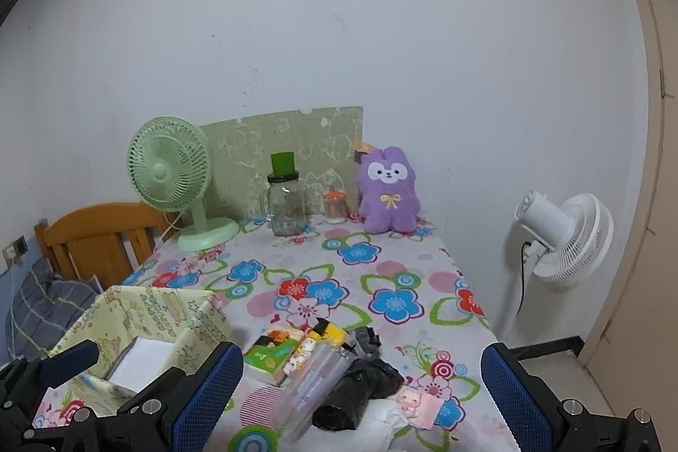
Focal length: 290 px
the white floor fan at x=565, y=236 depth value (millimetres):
594
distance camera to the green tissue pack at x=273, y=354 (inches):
12
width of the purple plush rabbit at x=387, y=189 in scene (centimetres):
13
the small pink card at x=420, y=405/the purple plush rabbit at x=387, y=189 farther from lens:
purple plush rabbit
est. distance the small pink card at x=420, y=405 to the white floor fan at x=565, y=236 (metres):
0.61
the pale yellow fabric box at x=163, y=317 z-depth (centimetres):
30
